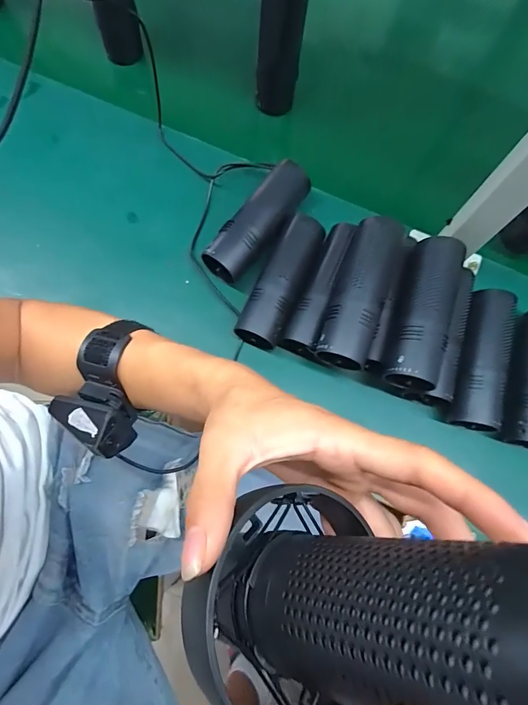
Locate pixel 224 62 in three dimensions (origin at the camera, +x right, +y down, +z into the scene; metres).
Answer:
(-0.065, -0.463, 0.653)

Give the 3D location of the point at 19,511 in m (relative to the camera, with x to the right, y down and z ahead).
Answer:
(-0.221, 0.144, 0.332)

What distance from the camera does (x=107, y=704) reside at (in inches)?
13.80

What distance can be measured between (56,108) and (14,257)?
227mm

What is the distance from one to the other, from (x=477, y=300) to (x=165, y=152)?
1.494 feet

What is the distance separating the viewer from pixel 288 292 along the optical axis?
1.498 feet

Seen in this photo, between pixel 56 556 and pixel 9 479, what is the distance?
0.084 m

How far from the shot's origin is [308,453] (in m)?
0.176

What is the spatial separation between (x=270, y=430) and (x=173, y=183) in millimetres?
472

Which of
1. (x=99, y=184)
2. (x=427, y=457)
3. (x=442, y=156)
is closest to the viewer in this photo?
(x=427, y=457)

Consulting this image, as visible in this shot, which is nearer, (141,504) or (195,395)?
(195,395)

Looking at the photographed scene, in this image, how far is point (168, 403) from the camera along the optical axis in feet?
0.838

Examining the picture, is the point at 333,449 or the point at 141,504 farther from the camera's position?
the point at 141,504

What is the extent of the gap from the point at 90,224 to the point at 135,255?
0.076 metres

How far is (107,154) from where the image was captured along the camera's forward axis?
1.811ft

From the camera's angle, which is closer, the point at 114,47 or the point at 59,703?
the point at 59,703

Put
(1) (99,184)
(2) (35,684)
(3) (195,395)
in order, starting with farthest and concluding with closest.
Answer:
1. (1) (99,184)
2. (2) (35,684)
3. (3) (195,395)

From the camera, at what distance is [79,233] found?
52.9cm

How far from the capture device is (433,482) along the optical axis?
15.0 centimetres

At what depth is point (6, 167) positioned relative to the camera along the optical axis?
20.46 inches

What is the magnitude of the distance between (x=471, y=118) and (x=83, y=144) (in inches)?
28.73

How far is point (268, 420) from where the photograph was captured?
187mm

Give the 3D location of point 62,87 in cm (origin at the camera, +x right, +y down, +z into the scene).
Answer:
(-29.5, -38.4, 58.2)
